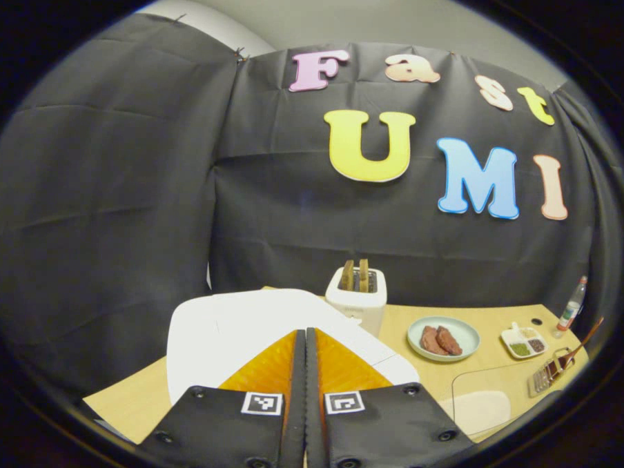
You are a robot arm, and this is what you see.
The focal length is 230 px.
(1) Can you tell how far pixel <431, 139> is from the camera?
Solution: Approx. 25.9 inches
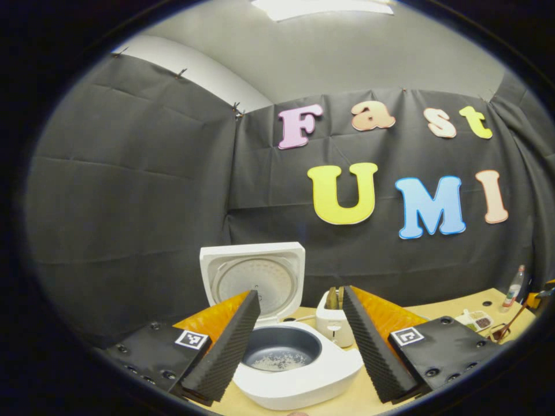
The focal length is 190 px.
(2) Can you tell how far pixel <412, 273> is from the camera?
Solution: Approx. 24.8 inches
